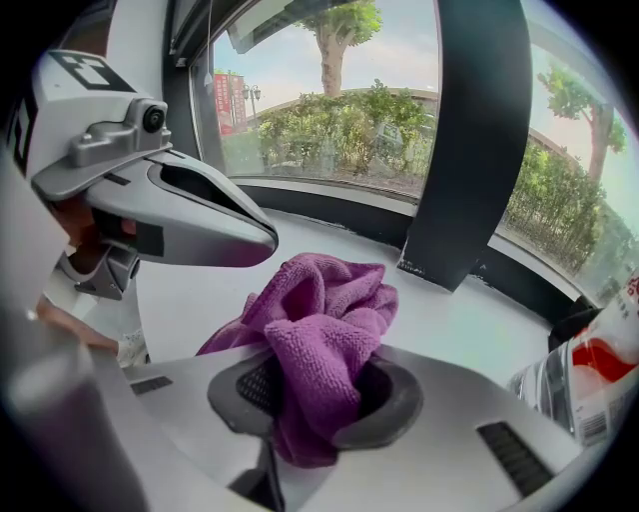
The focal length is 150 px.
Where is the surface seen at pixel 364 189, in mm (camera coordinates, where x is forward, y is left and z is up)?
(255, -82, 128)

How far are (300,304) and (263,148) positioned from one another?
448 mm

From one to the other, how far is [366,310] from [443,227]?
0.11 m

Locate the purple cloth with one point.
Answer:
[323, 330]

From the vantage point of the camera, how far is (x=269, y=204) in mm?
311

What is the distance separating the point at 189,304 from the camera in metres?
0.14

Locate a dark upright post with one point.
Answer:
(468, 149)

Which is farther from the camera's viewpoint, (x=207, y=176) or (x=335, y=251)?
(x=335, y=251)

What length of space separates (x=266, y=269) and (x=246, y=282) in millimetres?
29

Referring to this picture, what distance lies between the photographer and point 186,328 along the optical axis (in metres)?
0.12

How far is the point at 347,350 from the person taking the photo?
0.06 m

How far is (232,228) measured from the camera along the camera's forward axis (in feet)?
0.22

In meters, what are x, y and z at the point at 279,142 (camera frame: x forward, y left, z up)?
(0.314, 0.102, 0.291)

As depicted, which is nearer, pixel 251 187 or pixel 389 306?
pixel 389 306

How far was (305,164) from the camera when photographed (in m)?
0.31

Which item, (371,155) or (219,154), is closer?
(371,155)

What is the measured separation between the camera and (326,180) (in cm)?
29.7

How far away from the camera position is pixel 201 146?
487 mm

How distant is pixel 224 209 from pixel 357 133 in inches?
10.69
